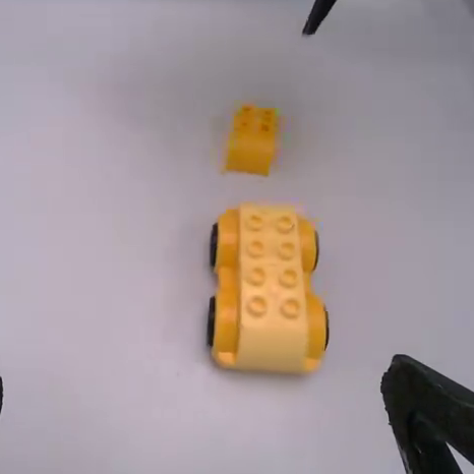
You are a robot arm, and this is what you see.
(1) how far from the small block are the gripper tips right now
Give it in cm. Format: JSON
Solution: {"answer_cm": 21.2}
